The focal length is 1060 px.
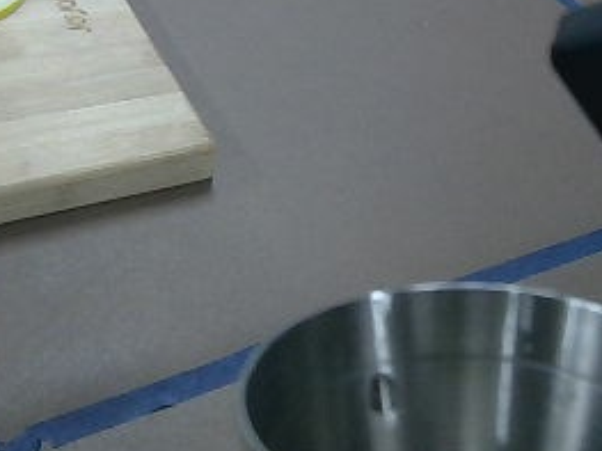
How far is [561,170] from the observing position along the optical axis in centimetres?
45.3

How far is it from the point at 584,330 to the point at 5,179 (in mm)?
266

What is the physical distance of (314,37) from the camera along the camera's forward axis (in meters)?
0.499

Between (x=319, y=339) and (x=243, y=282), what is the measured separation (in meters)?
0.229

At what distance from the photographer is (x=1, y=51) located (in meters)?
0.429

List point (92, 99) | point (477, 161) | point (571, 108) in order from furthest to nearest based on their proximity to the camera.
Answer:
point (571, 108) > point (477, 161) > point (92, 99)

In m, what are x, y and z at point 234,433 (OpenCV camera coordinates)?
(-0.020, 0.064, 0.335)

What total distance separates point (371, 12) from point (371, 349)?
38.6 cm

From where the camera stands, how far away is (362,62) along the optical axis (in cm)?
49.0

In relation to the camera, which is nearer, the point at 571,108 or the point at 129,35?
the point at 129,35

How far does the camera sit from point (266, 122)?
1.470 ft

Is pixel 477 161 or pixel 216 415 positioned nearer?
pixel 216 415

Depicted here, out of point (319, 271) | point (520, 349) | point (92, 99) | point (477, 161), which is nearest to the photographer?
point (520, 349)

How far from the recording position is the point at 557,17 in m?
0.544

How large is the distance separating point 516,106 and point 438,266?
0.385ft

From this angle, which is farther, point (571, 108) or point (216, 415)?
point (571, 108)

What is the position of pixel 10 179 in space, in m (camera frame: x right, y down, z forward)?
(-0.101, -0.016, 0.378)

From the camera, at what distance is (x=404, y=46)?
0.505m

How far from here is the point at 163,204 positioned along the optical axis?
405mm

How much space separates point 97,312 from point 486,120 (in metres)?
0.200

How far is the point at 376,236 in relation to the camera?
16.01 inches

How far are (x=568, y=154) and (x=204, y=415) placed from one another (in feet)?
0.695

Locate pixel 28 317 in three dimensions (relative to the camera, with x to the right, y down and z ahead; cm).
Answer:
(-8.9, 3.0, 35.8)
